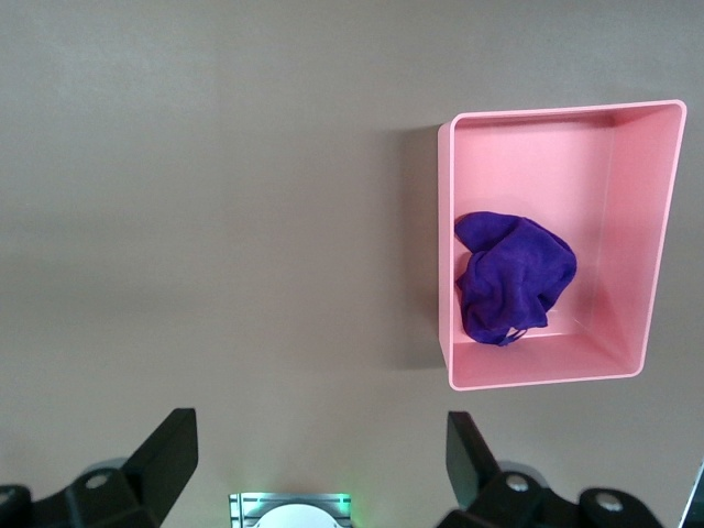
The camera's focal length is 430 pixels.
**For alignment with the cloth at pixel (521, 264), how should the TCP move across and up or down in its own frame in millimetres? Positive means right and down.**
[226, -18]

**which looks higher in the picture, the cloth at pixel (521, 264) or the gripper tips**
the cloth at pixel (521, 264)

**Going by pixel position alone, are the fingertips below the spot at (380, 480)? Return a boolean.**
false

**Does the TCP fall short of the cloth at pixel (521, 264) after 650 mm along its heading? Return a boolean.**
false

